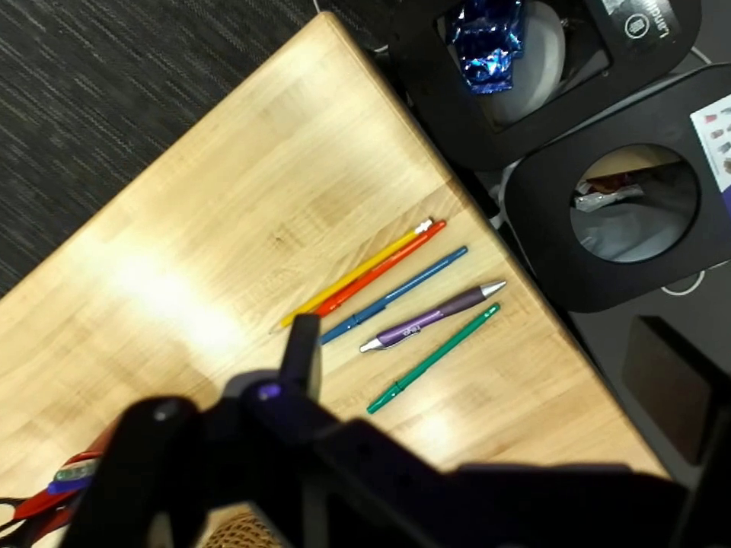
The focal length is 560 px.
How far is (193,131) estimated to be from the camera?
45.0 centimetres

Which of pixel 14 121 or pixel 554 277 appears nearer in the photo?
pixel 554 277

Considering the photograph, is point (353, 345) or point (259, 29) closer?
point (353, 345)

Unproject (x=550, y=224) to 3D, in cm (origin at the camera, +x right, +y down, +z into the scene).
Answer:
(30.2, -8.0, 90.4)

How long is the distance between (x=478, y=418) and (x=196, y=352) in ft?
0.867

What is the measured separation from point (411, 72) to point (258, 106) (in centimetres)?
47.3

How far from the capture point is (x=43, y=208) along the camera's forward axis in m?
1.611

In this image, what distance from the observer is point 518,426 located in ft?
1.646

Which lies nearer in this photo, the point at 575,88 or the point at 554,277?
the point at 575,88

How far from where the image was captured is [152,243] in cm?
48.5

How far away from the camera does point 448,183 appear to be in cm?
43.7

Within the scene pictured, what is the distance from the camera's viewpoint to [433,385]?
0.497 metres

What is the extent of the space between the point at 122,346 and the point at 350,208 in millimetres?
256

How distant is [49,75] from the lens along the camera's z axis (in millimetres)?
1475

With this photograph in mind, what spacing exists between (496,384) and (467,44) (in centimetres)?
65.6

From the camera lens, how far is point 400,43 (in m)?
0.835

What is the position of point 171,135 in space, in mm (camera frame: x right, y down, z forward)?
(-514, -367, 1491)
